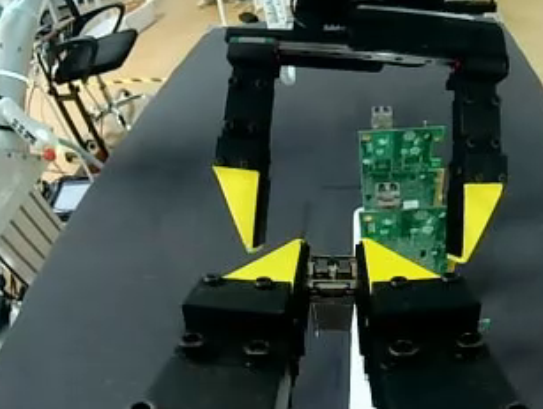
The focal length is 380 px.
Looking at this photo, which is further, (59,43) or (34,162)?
(59,43)

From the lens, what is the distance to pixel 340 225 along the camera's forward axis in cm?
39.7

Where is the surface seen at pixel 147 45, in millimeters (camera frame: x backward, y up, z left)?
(-2749, 1217, 1061)

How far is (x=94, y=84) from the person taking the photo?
7.481ft

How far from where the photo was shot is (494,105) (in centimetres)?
14.4

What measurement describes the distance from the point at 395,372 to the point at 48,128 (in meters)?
0.785

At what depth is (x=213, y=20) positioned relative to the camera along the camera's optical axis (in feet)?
9.162

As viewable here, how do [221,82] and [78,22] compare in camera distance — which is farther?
[78,22]

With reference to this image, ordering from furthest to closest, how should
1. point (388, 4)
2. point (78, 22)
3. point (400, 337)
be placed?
point (78, 22), point (388, 4), point (400, 337)

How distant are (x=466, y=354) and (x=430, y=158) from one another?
8.96 inches

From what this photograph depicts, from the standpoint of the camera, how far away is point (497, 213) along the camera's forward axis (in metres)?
0.347

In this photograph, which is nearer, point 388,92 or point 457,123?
point 457,123

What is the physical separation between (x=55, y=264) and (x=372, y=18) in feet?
1.579

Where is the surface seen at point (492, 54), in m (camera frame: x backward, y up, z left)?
(-0.139, 0.066, -0.100)

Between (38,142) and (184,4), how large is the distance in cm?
326.3

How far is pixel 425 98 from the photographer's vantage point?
0.500 meters

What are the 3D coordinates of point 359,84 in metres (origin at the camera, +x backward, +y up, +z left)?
(-0.558, 0.190, -0.139)

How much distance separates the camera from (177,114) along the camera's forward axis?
611 mm

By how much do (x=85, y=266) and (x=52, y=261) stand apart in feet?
0.221

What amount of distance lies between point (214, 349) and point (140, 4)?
368.4 cm

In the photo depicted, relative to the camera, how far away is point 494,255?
31.9 cm

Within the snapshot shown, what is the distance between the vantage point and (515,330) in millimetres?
266

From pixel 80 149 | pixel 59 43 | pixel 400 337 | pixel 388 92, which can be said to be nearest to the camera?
pixel 400 337
